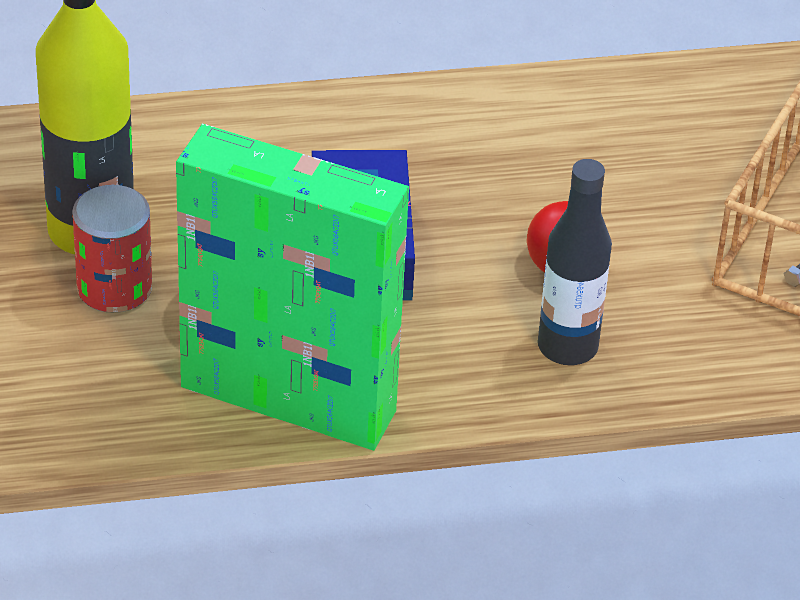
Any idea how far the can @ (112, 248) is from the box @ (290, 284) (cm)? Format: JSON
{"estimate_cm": 24}
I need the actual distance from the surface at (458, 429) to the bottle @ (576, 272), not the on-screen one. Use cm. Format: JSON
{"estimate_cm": 19}
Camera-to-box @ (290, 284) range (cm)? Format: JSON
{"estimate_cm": 256}
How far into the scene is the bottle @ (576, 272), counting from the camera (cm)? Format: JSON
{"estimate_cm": 267}
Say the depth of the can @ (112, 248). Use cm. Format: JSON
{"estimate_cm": 272}
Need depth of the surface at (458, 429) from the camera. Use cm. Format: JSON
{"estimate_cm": 270}
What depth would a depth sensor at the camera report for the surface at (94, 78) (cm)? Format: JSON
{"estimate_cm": 268}
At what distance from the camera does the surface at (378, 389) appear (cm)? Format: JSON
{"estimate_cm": 262}
